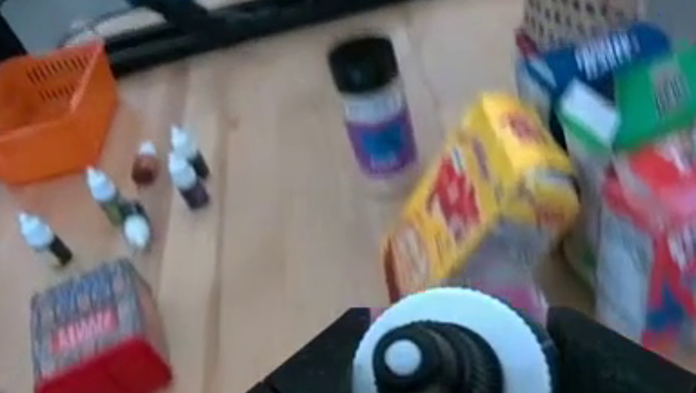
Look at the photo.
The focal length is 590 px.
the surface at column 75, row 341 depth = 36 centimetres
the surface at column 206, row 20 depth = 67 centimetres
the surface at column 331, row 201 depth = 46 centimetres
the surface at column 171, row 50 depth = 68 centimetres
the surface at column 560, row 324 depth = 9 centimetres
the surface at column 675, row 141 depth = 24 centimetres
